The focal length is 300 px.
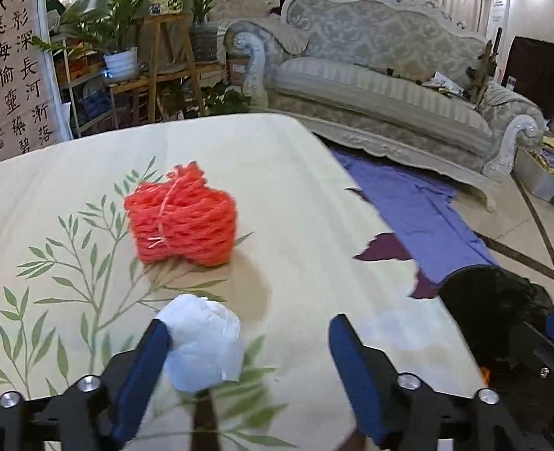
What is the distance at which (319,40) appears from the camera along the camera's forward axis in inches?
70.68

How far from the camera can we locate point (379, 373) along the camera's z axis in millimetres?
77

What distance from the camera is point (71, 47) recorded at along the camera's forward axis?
0.859 meters

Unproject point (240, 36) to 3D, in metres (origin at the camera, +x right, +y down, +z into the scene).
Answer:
(-0.175, -1.066, 1.413)

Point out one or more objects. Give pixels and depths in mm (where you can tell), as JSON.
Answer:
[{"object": "bin", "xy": [485, 291], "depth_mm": 304}, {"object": "white crumpled paper ball", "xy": [203, 342], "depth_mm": 110}, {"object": "red foam net", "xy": [180, 220]}, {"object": "wooden stand", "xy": [156, 49], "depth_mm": 1030}, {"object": "floral tablecloth", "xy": [1, 224], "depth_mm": 185}]

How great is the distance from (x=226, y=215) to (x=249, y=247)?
4.1 centimetres

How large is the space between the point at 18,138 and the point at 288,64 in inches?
52.81

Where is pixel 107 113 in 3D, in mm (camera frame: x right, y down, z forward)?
(-861, -605, 1289)

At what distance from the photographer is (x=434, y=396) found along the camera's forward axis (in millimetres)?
65

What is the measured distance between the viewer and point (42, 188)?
9.01 inches

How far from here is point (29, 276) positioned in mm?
152

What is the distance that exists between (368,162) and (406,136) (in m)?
0.265

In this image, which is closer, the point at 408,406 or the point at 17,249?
the point at 408,406

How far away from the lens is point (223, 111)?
4.808ft

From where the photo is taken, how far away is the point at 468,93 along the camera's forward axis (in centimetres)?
150.1

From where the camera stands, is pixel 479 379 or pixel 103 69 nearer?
pixel 479 379

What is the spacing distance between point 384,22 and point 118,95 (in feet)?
5.776

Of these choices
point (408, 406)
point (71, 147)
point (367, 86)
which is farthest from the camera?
point (367, 86)
